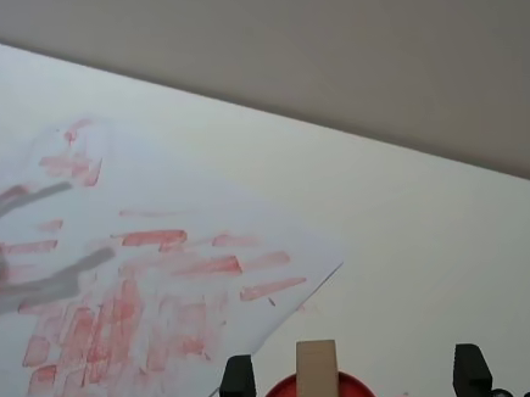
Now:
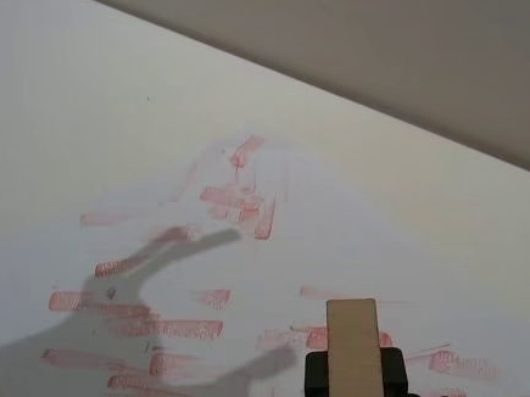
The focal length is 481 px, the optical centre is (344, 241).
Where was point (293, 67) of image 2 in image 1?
[118, 66]
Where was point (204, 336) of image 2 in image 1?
[41, 251]
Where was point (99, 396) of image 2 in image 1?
out of view
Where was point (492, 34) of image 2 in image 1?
[251, 21]
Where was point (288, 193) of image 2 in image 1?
[111, 153]
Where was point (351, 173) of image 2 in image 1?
[163, 135]
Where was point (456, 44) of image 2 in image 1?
[230, 31]
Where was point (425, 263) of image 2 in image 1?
[215, 185]
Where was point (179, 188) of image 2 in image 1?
[19, 160]
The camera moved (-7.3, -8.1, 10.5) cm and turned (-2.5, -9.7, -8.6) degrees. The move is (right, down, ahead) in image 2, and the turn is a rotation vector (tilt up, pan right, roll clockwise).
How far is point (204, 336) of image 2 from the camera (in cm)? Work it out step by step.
Same point in image 1: (41, 251)
Lens distortion: small
Corrected for the turn = (41, 251) rotated by (2.5, 9.7, 8.6) degrees = (147, 194)
Disparity in y = 194 − 336 = -142 px
Pixels from centre = 194 − 241 = -47 px
Depth = (focal length × move down − pixels from centre × move ahead) / disparity = (481 × (-8.1) − (-47) × 10.5) / (-142) = (-3896.1 − (-493.5)) / (-142) = -3402.6 / (-142) = 24.0 cm
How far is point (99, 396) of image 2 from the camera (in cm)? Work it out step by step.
Same point in image 1: out of view, so can't triangulate
Depth ≈ 21.6 cm
